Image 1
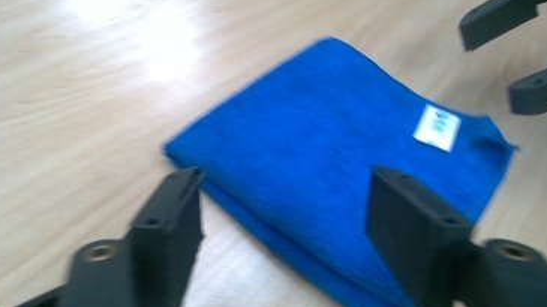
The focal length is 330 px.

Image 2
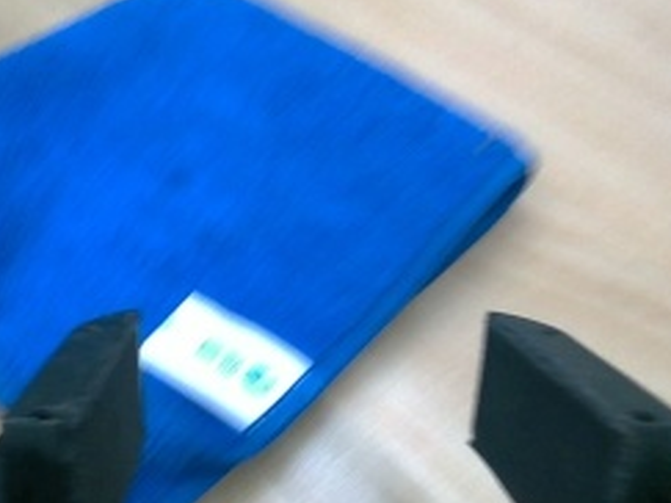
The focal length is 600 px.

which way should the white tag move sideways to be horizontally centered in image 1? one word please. left
